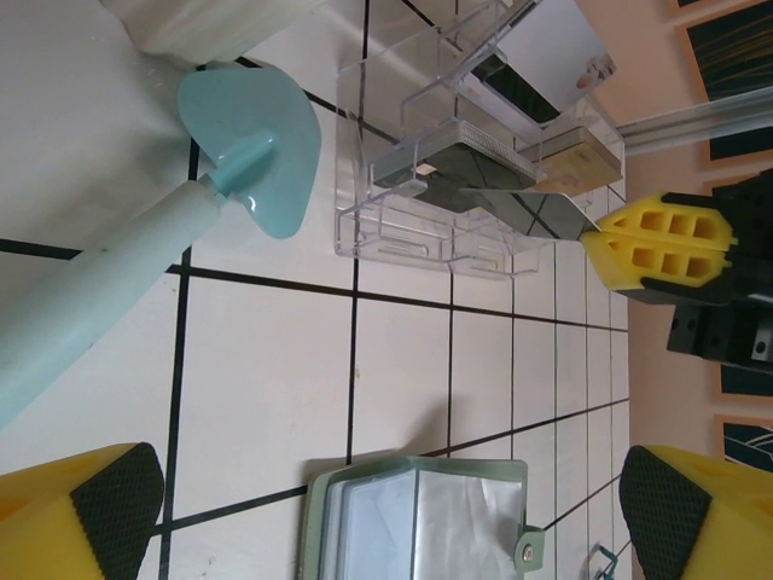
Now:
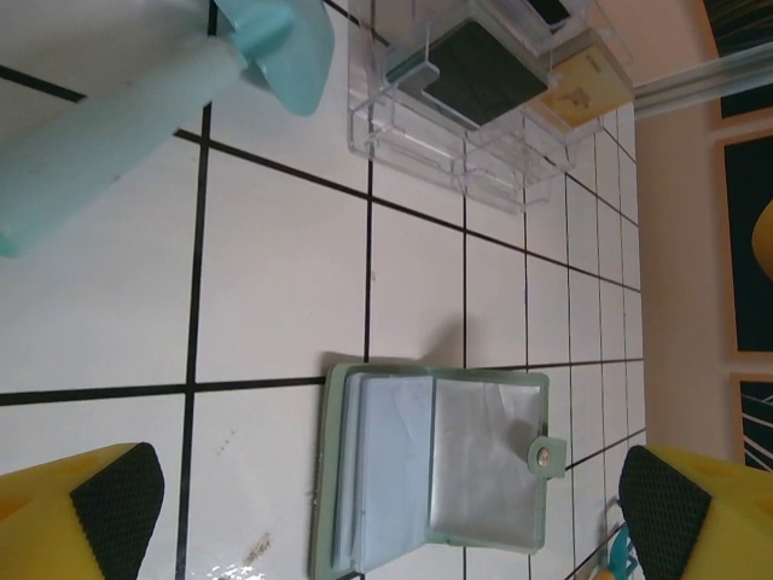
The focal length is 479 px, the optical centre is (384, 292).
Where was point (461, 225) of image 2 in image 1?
[448, 302]
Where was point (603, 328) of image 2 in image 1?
[589, 376]
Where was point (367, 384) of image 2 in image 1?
[349, 492]
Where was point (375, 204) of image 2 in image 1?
[360, 299]
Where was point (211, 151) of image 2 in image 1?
[192, 279]
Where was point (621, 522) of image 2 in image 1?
[603, 567]
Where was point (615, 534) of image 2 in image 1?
[598, 579]
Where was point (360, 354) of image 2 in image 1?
[343, 456]
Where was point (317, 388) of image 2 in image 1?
[297, 499]
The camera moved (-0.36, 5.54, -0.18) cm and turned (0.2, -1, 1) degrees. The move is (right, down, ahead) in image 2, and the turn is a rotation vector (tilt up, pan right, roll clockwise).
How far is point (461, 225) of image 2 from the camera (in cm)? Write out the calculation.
In image 1: (448, 302)
Lens distortion: small
With the camera's turn undone = (448, 302) rotated by (-0.2, 1, -1) degrees = (457, 303)
Shift in y = 303 - 225 = 78 px
Pixels from centre = 303 - 292 = 11 px
Depth = (focal length * move down - pixels from centre * move ahead) / shift = (479 * 5.54 - 11 * (-0.18)) / 78 = (2653.66 - (-1.98)) / 78 = 2655.64 / 78 = 34.0 cm
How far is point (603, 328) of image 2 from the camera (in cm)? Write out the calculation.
In image 1: (589, 376)
Lens distortion: small
With the camera's turn undone = (589, 376) rotated by (-0.2, 1, -1) degrees = (601, 375)
Shift in y = 375 - 328 = 47 px
Pixels from centre = 375 - 292 = 83 px
Depth = (focal length * move down - pixels from centre * move ahead) / shift = (479 * 5.54 - 83 * (-0.18)) / 47 = (2653.66 - (-14.94)) / 47 = 2668.6 / 47 = 56.8 cm
